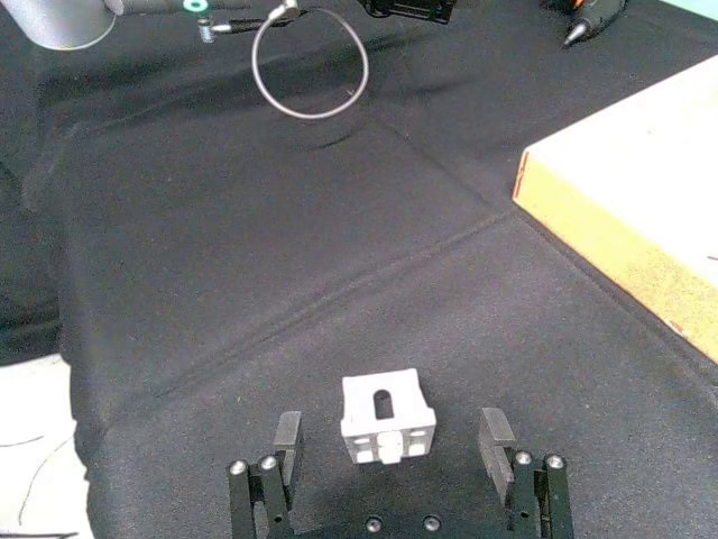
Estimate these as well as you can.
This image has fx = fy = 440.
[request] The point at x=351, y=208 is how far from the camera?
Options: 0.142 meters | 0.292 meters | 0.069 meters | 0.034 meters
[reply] 0.292 meters
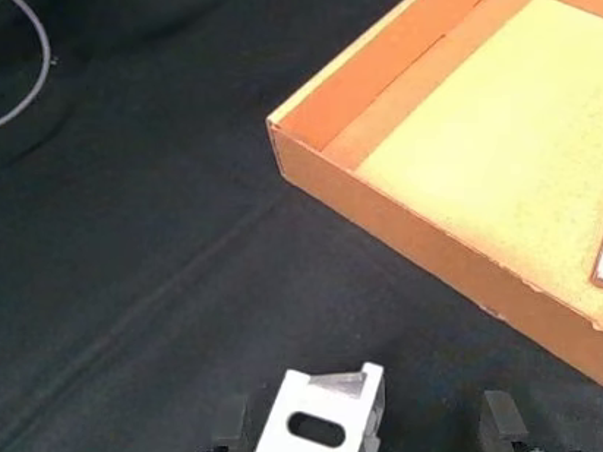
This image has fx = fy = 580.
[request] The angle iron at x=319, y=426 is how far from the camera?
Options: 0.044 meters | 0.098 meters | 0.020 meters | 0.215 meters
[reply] 0.215 meters
